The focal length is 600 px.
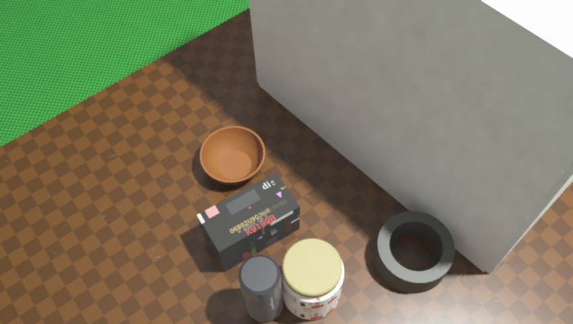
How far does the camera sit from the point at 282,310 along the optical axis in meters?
0.855

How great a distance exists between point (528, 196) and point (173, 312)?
0.504 metres

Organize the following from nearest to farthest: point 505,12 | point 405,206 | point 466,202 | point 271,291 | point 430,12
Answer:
point 505,12, point 430,12, point 271,291, point 466,202, point 405,206

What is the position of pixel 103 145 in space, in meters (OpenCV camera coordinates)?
(-0.307, -0.028, 1.000)

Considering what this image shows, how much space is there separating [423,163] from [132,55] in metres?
1.675

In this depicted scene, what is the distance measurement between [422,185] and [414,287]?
14.4 cm

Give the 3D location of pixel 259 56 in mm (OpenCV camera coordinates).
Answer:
(-44, -173, 975)

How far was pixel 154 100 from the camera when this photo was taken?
3.422ft

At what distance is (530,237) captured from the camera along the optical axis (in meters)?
0.902

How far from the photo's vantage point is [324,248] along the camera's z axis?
2.567 ft

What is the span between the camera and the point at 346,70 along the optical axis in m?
0.799

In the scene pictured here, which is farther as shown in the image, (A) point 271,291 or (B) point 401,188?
(B) point 401,188

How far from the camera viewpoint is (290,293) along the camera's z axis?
2.536 ft

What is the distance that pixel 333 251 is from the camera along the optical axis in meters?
0.780

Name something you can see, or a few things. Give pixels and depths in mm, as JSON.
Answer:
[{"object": "jar", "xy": [311, 279], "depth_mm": 762}, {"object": "bowl", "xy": [232, 154], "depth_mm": 980}, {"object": "box", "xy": [250, 221], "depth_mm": 837}]

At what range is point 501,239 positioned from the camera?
2.563ft

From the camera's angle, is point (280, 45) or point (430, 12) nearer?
point (430, 12)

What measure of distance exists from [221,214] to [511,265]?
43.2cm
